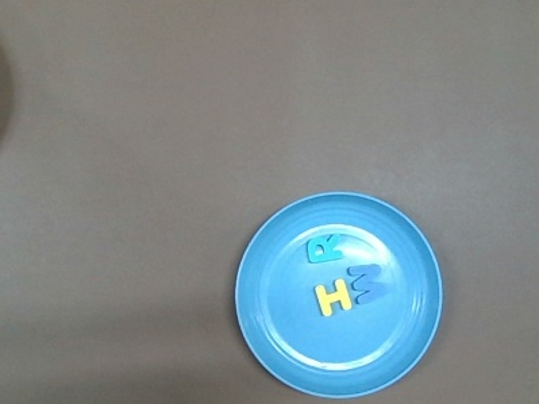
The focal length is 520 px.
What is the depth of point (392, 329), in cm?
51.8
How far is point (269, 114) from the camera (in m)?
0.53
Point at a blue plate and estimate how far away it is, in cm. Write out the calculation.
Position in the image: (338, 284)
Edges: (235, 294), (442, 294)
Span in pixels = 442 - 235 = 207 px
Real span ≈ 19.9 cm
Depth = focal length * real span / span in pixels = 520 * 19.9 / 207 = 50.0 cm
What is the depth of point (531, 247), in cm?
52.6
